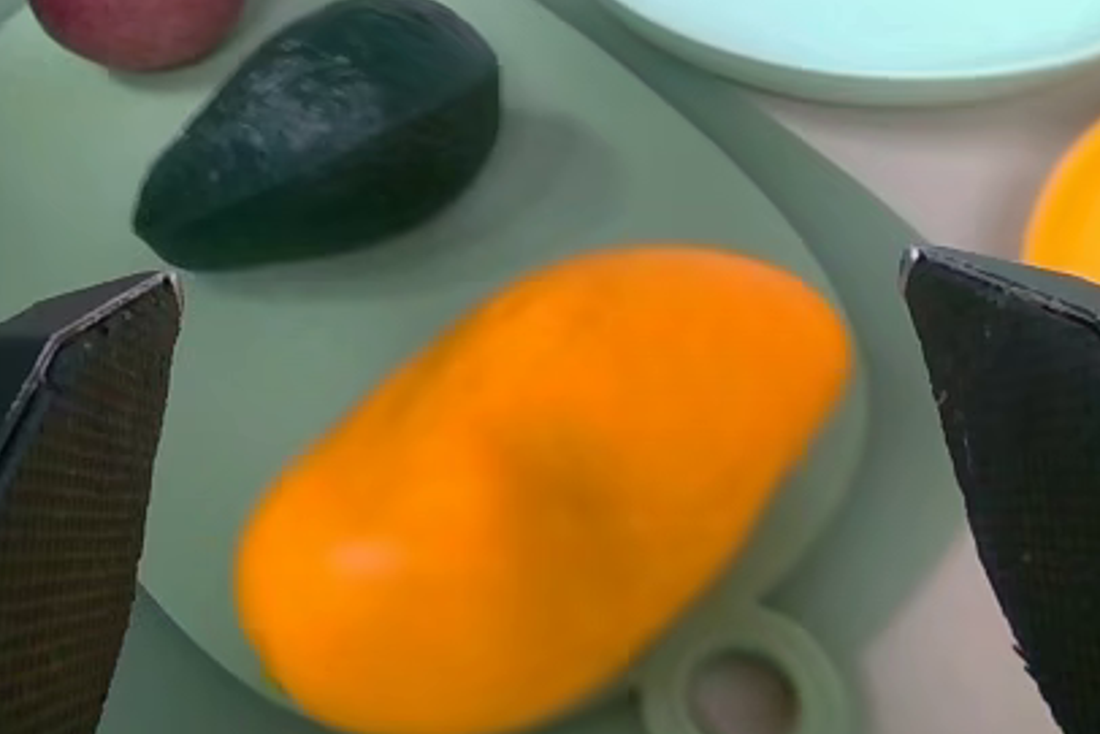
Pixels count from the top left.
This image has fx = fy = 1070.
In reality, the mango @ 540,483 is 2.3 in wide.
The mango @ 540,483 sits 6.2 in from the camera.
The longest visible dimension of the mango @ 540,483 is 4.3 in.
